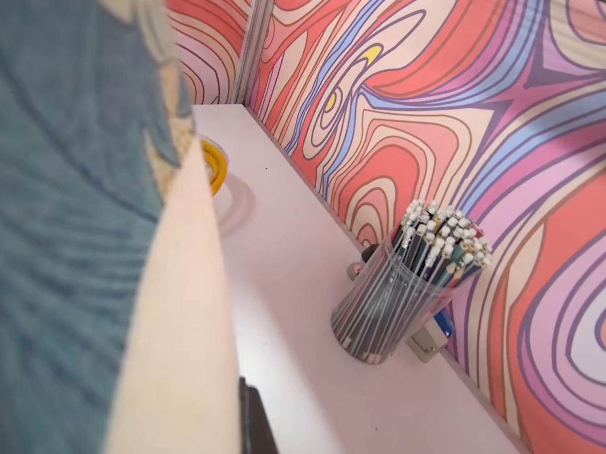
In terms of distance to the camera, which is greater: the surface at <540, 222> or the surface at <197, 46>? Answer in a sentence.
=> The surface at <197, 46> is the farther one.
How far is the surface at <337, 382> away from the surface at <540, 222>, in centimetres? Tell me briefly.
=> 28.5 centimetres or so.
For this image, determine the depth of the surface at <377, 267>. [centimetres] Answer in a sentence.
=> The depth is 39.4 centimetres.
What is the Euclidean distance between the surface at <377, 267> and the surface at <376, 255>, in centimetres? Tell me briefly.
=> Just about 1.6 centimetres.
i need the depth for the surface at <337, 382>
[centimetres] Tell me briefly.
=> Looks like 41.3 centimetres.
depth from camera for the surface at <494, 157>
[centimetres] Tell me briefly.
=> 46.2 centimetres.
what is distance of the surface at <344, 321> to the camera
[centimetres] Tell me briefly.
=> Depth: 44.0 centimetres.
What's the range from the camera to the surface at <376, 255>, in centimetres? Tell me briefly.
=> 40.4 centimetres from the camera.
